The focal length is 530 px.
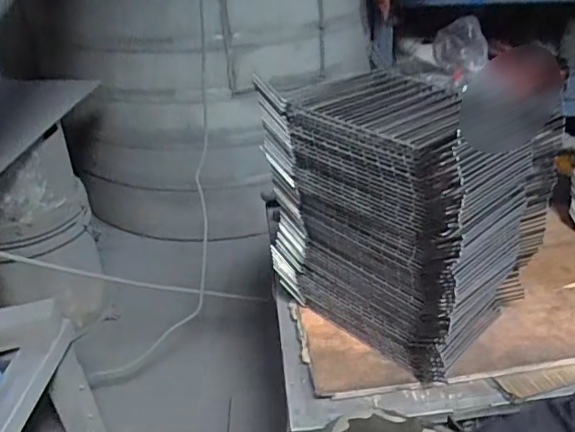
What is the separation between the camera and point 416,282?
59.8cm

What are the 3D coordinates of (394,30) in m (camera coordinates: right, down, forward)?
(0.504, -0.872, 2.453)

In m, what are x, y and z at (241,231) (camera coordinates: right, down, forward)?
(-0.151, 0.053, 1.769)

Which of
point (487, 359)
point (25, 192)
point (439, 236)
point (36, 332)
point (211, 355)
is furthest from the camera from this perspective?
point (211, 355)

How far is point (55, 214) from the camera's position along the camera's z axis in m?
1.283

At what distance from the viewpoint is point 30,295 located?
139.9cm

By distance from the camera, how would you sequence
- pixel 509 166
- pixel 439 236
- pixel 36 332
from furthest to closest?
pixel 36 332
pixel 509 166
pixel 439 236

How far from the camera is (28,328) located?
3.109ft

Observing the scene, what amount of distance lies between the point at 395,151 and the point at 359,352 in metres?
0.298

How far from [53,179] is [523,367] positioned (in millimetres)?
1068

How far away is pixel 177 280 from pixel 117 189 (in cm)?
34.9

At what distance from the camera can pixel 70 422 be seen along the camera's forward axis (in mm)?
1077

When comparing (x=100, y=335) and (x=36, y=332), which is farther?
(x=100, y=335)

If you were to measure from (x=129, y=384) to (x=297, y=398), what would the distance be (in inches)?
29.35

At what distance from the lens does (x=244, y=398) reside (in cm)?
121.6

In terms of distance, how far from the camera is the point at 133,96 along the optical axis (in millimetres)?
1522

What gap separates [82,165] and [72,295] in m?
0.480

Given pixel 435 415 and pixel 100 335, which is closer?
pixel 435 415

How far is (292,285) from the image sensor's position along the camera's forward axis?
0.784 metres

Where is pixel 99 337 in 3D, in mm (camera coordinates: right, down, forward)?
(-523, 339, 1514)

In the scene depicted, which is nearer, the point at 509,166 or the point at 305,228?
the point at 509,166

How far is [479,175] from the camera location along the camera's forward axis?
0.549m

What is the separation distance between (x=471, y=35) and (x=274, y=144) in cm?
215.2
